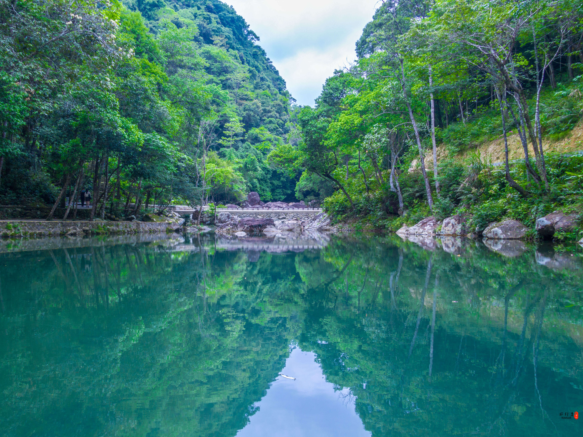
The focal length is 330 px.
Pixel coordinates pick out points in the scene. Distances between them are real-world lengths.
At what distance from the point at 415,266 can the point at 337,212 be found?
54.6 feet

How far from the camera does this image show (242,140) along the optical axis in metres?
49.3

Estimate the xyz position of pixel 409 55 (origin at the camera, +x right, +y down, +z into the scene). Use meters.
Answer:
(4.14, -5.78, 11.90)

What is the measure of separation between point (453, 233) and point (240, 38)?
238ft

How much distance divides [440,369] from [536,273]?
3596 mm

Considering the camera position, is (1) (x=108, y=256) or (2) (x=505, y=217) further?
(2) (x=505, y=217)

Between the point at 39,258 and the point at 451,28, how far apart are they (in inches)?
417

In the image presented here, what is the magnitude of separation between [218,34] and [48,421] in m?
70.8

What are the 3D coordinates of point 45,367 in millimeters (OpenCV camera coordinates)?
(-1394, 843, 1829)

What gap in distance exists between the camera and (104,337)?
7.56 ft

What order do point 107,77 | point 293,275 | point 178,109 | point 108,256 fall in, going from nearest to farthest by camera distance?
point 293,275 → point 108,256 → point 107,77 → point 178,109

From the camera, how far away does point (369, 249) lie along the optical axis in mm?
8907

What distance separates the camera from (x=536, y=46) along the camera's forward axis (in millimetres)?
10511

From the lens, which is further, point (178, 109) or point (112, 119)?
point (178, 109)

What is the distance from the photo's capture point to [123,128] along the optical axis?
1134cm

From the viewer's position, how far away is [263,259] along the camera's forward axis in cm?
747

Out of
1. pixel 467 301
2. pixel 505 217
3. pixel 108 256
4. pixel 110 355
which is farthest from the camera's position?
pixel 505 217

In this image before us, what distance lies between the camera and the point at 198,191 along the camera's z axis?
21514 millimetres

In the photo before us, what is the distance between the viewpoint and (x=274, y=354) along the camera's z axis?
225 centimetres

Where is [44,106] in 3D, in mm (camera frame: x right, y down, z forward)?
(-6505, -2934, 8473)

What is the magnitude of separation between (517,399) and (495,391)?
9cm

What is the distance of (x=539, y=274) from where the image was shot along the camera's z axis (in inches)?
177

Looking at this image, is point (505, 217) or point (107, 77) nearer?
point (107, 77)
